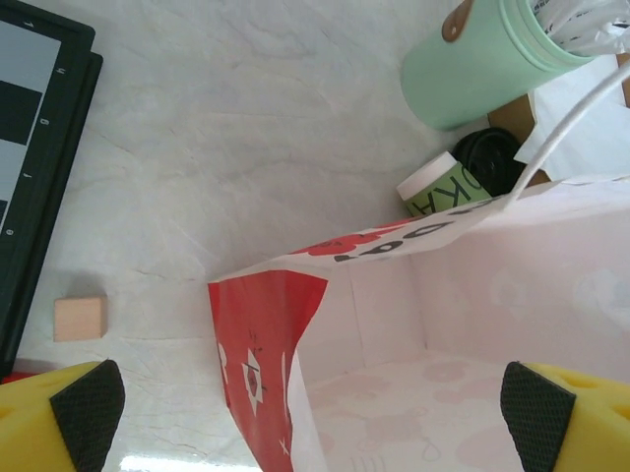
Can you confirm the black lid lies to the right of the end effector? (Y/N) Answer: Y
How far should the end effector advance along its axis to be level with the lettered green cup? Measure in m. Just the number. Answer: 0.267
Tell me how far the end effector's fingertips are from the small wooden cube. Measure in m. Just the number. Answer: 0.242
What lateral offset do the fingertips have to make up to be aligned with the lettered green cup? Measure in m. Answer: right 0.122
At what distance from the camera does the black lid appear? Measure in m. Just the number. Answer: 0.430
